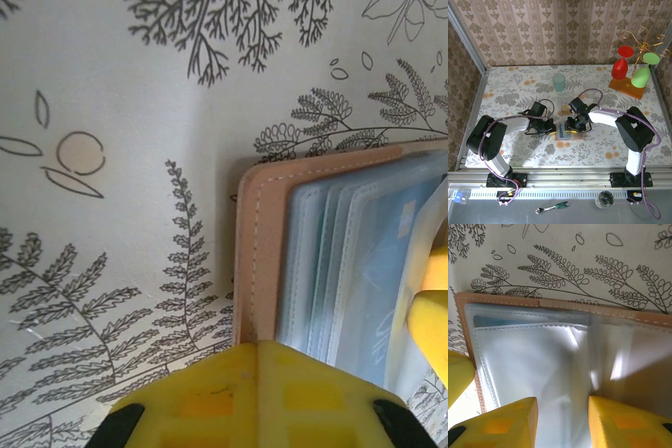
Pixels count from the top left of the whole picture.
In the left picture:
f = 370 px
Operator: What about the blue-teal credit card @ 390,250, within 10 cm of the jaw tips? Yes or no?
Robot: yes
